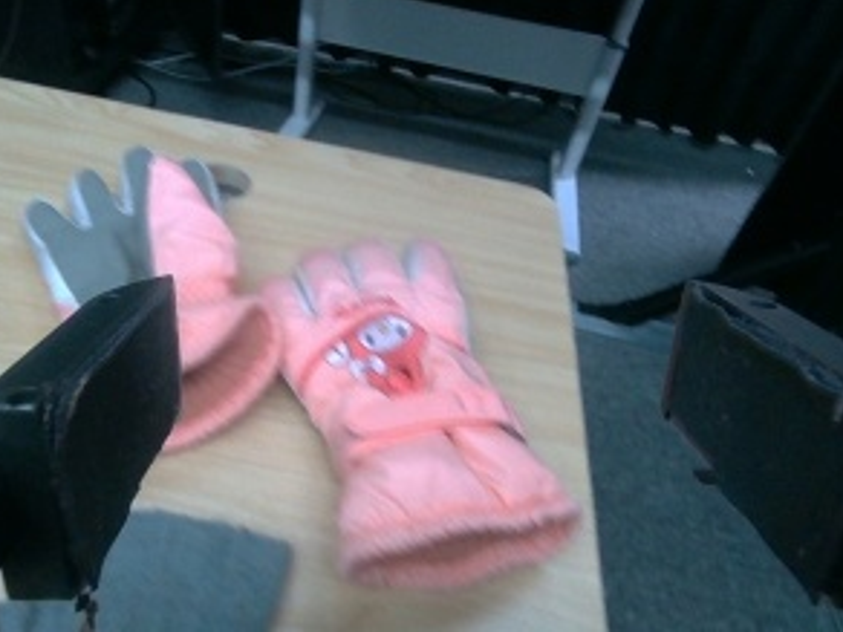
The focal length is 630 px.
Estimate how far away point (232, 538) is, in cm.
24.5
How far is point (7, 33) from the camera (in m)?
1.372
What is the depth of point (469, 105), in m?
1.942
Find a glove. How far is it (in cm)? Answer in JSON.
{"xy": [457, 509], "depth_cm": 21.9}
